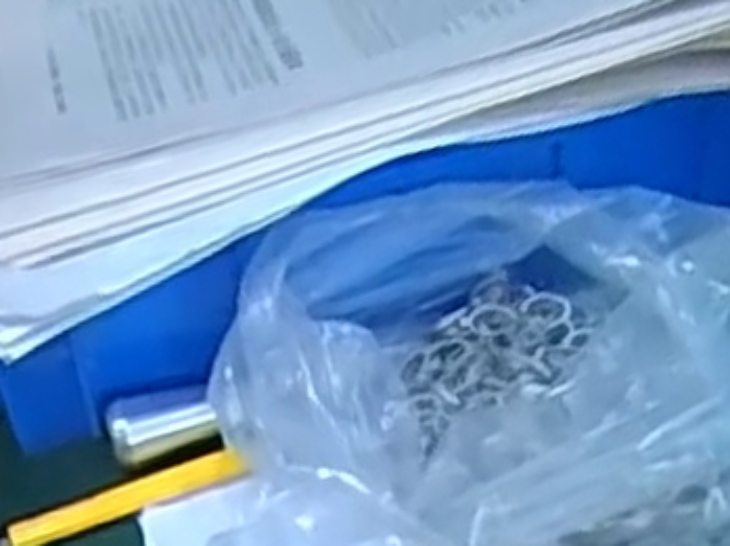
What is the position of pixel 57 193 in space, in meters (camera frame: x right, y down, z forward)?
(-0.085, -0.022, 0.397)

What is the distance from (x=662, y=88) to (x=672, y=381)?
106mm

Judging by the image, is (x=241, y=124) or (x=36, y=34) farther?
(x=36, y=34)

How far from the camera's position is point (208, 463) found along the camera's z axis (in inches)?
17.87

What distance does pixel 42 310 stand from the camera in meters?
0.380

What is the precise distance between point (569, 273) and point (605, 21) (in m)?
0.086

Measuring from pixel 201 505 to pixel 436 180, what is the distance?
125mm

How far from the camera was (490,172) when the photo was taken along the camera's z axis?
441 millimetres

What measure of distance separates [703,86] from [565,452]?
0.134 meters

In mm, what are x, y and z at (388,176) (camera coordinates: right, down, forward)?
(7, -29, 427)

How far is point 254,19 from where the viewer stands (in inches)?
18.50

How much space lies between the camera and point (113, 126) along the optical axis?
0.426 metres

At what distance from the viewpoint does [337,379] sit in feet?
1.419

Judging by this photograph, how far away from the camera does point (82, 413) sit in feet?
1.600

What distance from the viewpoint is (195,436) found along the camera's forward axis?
0.457m

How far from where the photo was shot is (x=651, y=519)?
0.402 metres

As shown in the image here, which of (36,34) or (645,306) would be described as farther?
(36,34)

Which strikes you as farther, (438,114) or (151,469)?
(151,469)

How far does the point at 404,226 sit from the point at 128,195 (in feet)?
0.286

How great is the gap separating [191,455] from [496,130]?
0.459 feet

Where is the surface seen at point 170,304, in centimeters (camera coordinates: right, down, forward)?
(-6.4, 1.0, 47.9)
